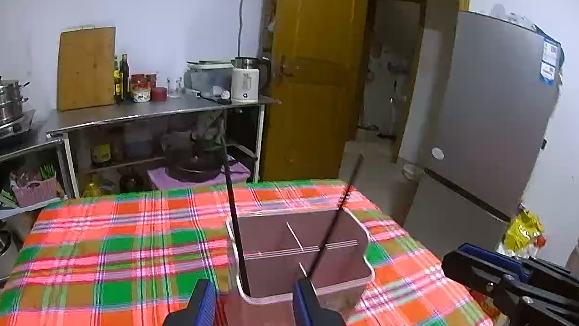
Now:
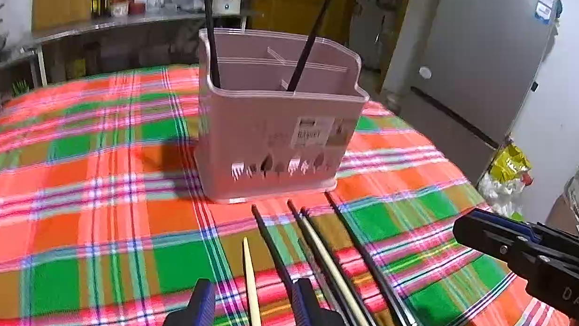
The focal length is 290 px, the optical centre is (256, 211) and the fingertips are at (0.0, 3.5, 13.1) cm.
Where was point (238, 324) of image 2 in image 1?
out of view
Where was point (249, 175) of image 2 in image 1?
out of view
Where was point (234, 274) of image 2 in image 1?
out of view
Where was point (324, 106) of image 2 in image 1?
[335, 294]
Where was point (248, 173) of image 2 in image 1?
out of view
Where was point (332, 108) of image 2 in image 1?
[341, 294]
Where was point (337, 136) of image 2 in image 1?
[346, 305]
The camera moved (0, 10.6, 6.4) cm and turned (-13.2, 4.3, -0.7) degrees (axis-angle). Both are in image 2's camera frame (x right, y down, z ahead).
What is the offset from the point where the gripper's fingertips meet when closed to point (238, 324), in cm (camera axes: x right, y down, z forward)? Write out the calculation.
Same point in image 1: out of view, so can't triangulate
Depth by eye: about 19.2 cm
Right of the camera: about -1.3 cm
Down from the camera: about 7.9 cm
Offset = (right, down, depth) - fingertips = (-1.3, 7.9, 19.2) - (0.0, 3.5, 13.1) = (-1.3, 4.4, 6.1) cm
Between the fingers? no
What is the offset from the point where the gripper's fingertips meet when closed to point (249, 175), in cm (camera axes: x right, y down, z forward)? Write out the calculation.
Same point in image 1: out of view, so can't triangulate
Depth by eye: about 26.6 cm
Right of the camera = (x - centre x) * depth / focal length = (249 - 256) * 26.6 / 290 = -0.6 cm
Down from the camera = (y - centre y) * depth / focal length = (175 - 211) * 26.6 / 290 = -3.3 cm
Offset = (right, down, depth) - fingertips = (-0.6, -3.3, 26.6) - (0.0, 3.5, 13.1) = (-0.6, -6.8, 13.5) cm
Between the fingers? no
